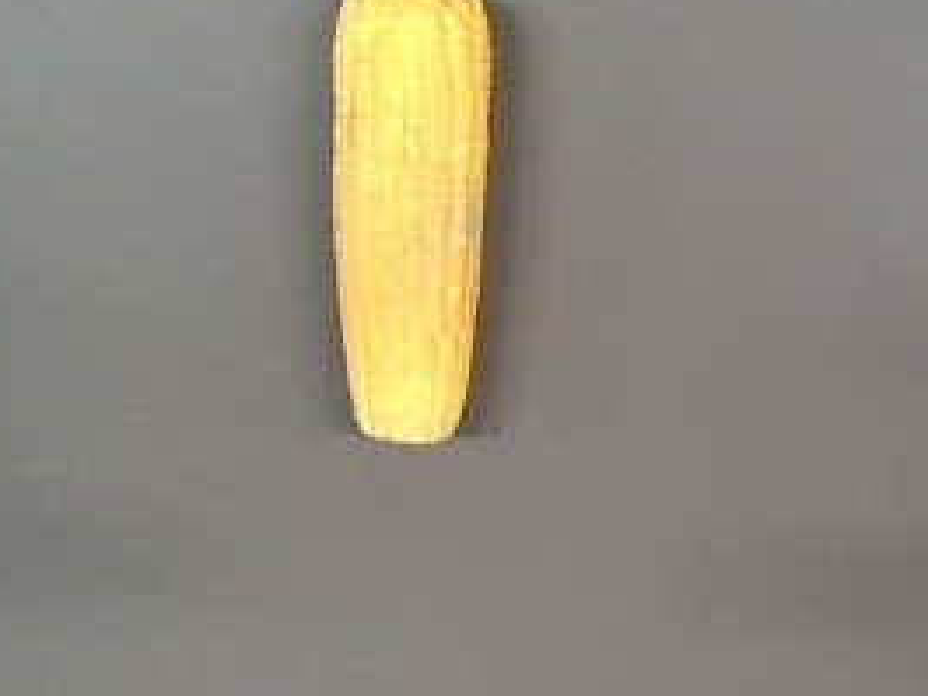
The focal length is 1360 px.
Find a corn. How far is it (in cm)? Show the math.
Position in the image: (411, 50)
Edge pixels: (334, 209), (481, 209)
Size in the image = 481 − 334 = 147 px
True size ≈ 4.8 cm
Depth = focal length × true size ÷ size in the image = 1360 × 4.8 ÷ 147 = 44.4 cm
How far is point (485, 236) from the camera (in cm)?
48.3
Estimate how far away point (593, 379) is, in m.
0.50
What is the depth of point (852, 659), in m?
0.53
